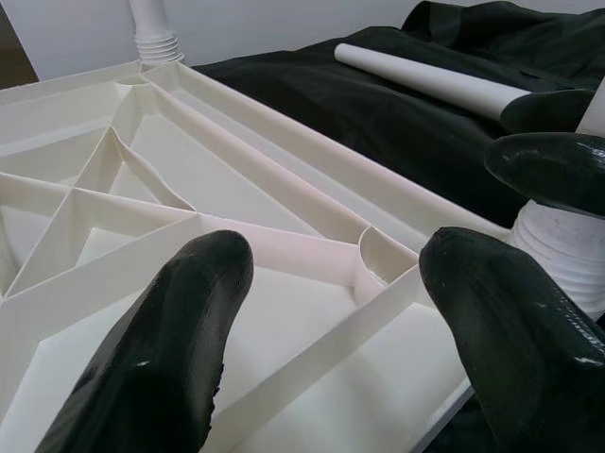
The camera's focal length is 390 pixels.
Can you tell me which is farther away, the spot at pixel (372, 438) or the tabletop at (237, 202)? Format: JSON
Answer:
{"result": "tabletop at (237, 202)"}
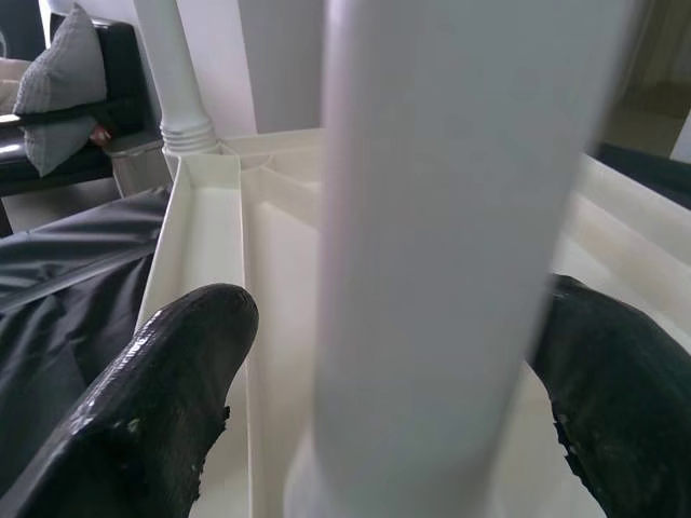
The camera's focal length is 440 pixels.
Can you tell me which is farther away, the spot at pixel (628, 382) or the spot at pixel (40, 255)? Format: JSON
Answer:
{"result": "spot at pixel (40, 255)"}
